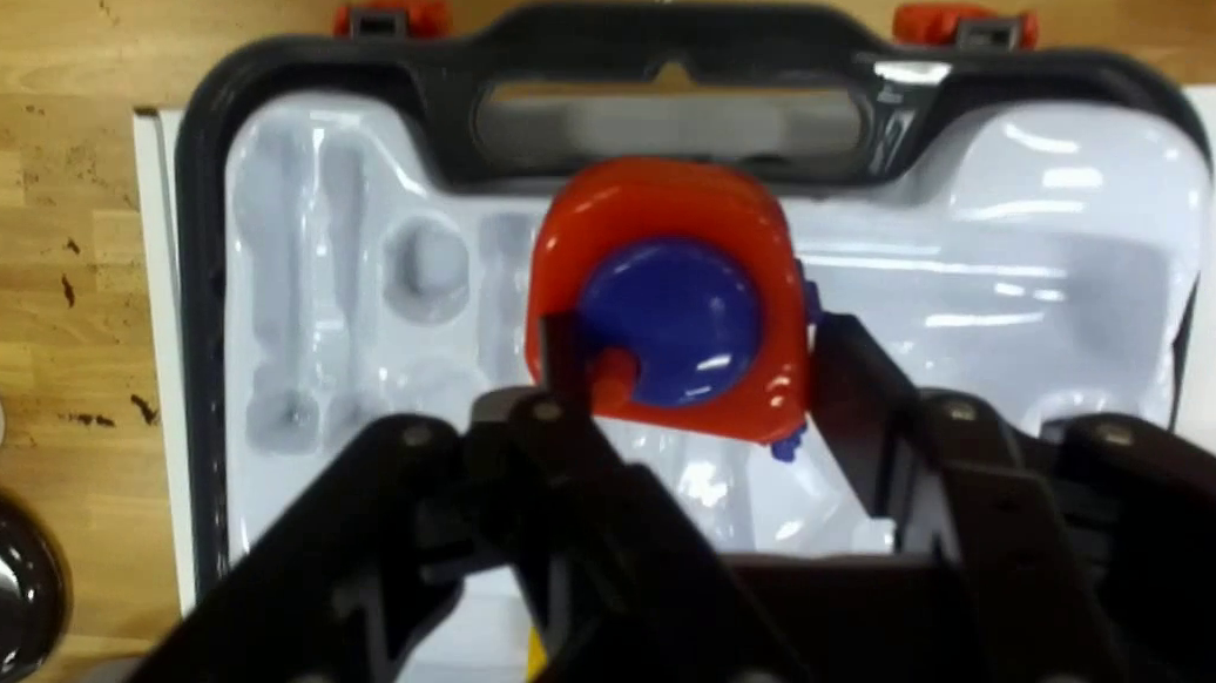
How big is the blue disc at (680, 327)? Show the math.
True size ≈ 3.3 cm
Opposite edges: (610, 257), (735, 382)
Size in pixels = sqrt((735 - 610)^2 + (382 - 257)^2) = 177 px
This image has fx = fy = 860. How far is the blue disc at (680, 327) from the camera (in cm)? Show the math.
Distance from the camera = focal length * true size / size in pixels = 860 * 3.3 / 177 = 16.0 cm
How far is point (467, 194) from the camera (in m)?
0.242
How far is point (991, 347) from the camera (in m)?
0.252
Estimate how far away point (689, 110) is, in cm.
25.1
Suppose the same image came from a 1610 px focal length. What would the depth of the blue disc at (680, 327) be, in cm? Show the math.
Distance from the camera = focal length * true size / size in pixels = 1610 * 3.3 / 177 = 30.0 cm
